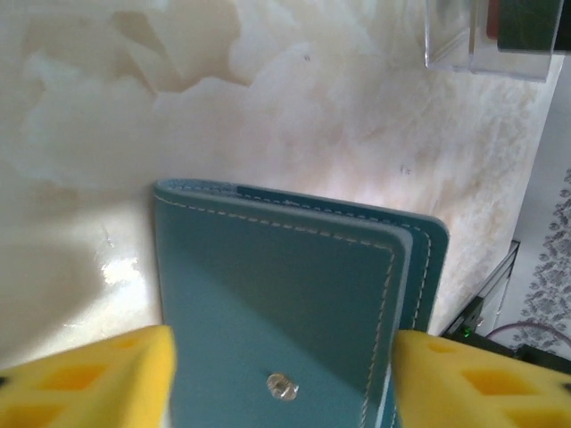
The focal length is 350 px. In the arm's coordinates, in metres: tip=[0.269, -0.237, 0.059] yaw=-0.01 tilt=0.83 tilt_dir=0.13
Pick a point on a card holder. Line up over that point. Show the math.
Card holder: pixel (277, 285)
Where the gripper would land: (282, 344)
Offset right in the image ≈ 0.002 m
Offset up in the image ≈ 0.017 m
Image right, in the arm's axes = (cos(yaw), sin(yaw)) = (cos(-0.01), sin(-0.01)) = (1.000, -0.010)
Image up, in the arm's axes = (-sin(yaw), cos(yaw)) = (0.010, 1.000)
Move = offset right · image right + offset up · image up = 0.002 · (1.000, -0.010) + 0.017 · (0.010, 1.000) = (0.002, 0.017) m
Goal = tip + move = (0.269, -0.237) + (0.002, 0.017) = (0.271, -0.220) m
Distance to move = √(0.002² + 0.017²) = 0.017 m
Lined up before the move (within 0.02 m)? 0.017 < 0.02, so yes
